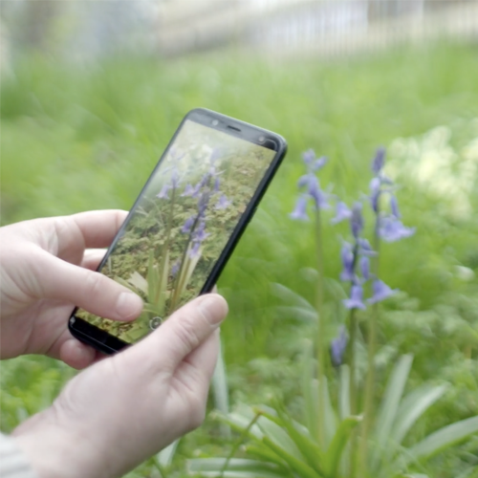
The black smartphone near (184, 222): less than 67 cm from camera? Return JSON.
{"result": true}
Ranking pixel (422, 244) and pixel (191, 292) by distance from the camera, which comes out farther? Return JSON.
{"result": "pixel (422, 244)"}
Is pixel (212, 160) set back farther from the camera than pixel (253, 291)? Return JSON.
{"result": false}
